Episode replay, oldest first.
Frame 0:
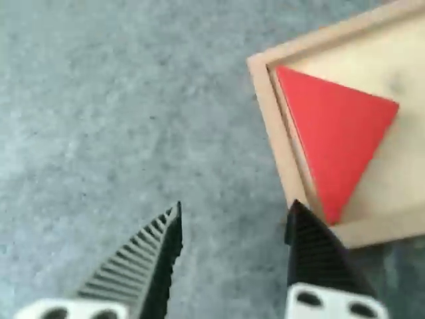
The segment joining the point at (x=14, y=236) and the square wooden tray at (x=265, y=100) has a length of seven inches.
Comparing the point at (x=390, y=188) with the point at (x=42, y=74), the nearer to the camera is the point at (x=390, y=188).
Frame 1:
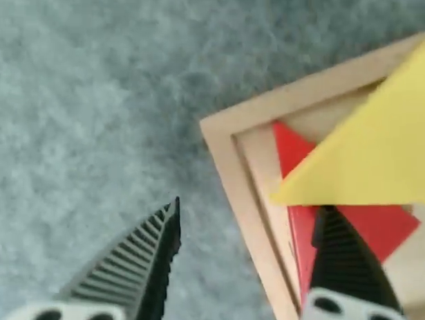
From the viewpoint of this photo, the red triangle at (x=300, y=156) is five inches away.
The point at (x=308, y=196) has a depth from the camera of five inches.
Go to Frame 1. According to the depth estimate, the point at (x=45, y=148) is five inches from the camera.
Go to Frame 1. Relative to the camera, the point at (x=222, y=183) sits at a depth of five inches.
